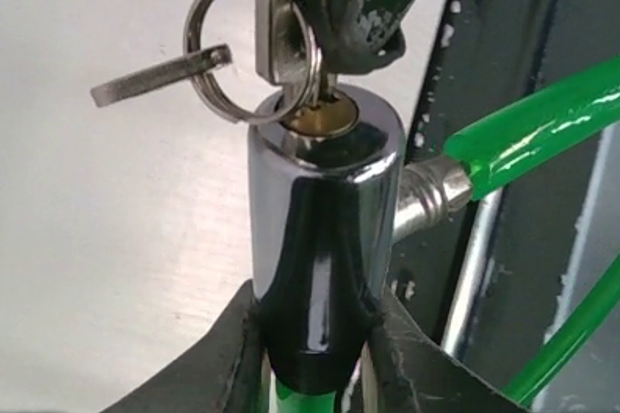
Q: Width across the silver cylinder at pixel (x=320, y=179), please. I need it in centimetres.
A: 2.1 cm.
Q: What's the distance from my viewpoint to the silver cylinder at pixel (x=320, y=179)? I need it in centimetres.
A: 8.8 cm.
